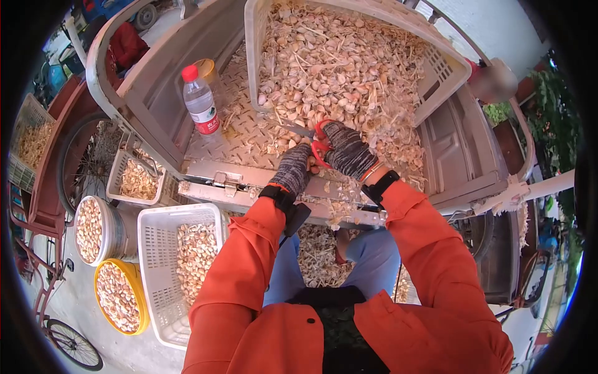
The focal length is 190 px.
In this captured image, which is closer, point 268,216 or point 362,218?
point 268,216

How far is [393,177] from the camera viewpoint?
31.6 centimetres

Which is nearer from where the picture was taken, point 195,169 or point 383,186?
point 383,186

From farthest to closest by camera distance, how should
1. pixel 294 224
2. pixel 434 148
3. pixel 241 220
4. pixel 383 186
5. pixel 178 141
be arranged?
pixel 434 148 > pixel 178 141 > pixel 294 224 > pixel 383 186 > pixel 241 220

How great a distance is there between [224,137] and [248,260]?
0.356 m

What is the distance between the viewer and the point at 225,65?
54.7 centimetres

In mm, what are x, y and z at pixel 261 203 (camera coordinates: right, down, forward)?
(-65, 21, 320)

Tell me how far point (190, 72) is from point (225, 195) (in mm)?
299

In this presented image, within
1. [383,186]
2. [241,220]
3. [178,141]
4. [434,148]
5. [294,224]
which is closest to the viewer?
[241,220]

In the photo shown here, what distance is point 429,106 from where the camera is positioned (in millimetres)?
452

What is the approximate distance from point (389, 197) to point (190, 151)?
1.599ft

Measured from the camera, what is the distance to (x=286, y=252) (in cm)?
46.1

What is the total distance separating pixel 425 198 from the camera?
281 millimetres

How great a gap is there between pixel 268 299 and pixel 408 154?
582mm

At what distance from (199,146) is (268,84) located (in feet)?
0.828

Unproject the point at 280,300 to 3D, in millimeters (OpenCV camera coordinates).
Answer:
(-47, 268, 413)

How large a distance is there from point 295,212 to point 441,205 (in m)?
0.452

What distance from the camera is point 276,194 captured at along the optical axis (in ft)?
1.063

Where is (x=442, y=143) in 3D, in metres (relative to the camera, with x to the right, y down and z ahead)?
(0.468, -0.156, 0.482)

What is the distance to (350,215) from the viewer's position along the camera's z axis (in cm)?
48.4

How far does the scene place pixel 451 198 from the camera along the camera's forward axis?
1.440ft

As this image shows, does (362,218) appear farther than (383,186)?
Yes

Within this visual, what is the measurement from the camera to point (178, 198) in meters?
0.794
